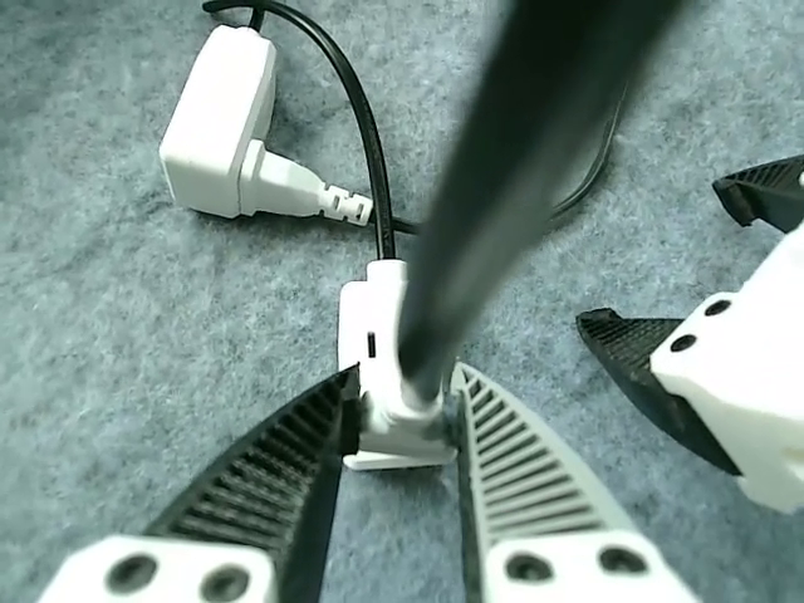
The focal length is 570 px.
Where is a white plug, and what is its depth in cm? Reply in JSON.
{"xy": [403, 430], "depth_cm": 12.6}
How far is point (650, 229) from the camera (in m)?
0.185
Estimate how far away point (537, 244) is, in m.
0.180
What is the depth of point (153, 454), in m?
0.152
